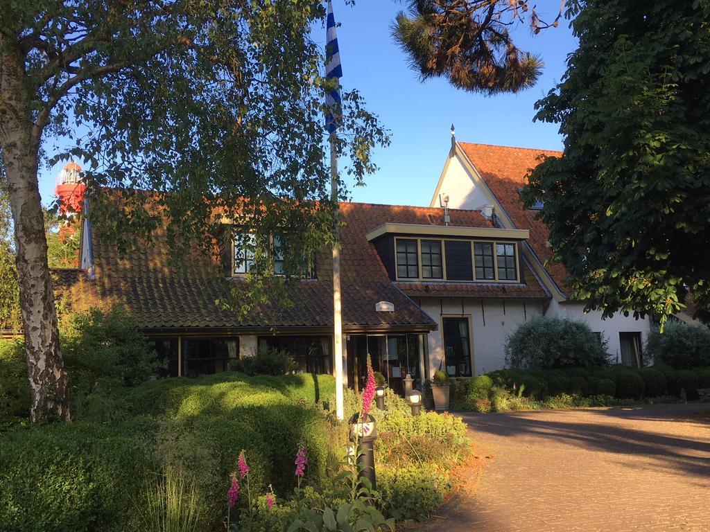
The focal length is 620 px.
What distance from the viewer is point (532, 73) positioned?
1323 centimetres

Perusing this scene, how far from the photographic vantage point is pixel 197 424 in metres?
6.33

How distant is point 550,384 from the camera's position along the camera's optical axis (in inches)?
707

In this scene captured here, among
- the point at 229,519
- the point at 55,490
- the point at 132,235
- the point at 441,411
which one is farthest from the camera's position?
the point at 441,411

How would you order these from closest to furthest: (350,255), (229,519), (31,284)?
(229,519) → (31,284) → (350,255)

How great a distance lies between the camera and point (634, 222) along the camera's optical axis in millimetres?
9008

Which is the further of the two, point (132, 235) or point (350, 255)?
point (350, 255)

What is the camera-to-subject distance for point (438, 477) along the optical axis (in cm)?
713

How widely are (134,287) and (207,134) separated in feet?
30.5

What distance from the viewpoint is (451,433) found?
8.81 meters

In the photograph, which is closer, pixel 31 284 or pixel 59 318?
pixel 31 284

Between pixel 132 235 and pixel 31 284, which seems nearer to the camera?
pixel 31 284

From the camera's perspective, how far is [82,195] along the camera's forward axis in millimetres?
7629

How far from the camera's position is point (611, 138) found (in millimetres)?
8453

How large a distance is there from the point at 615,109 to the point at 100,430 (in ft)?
24.3

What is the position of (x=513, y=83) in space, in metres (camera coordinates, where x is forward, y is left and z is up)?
(13.21, -3.38, 3.90)

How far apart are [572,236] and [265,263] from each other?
5.96 m

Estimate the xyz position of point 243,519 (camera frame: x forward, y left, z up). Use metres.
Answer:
(5.26, 0.95, -2.15)

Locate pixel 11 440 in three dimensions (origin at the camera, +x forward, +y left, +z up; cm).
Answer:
(508, 282, -143)

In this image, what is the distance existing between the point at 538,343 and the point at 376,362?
4982 millimetres

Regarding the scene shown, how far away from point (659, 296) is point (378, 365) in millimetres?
10362

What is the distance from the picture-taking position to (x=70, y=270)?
1731 cm

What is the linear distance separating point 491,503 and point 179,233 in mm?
5648
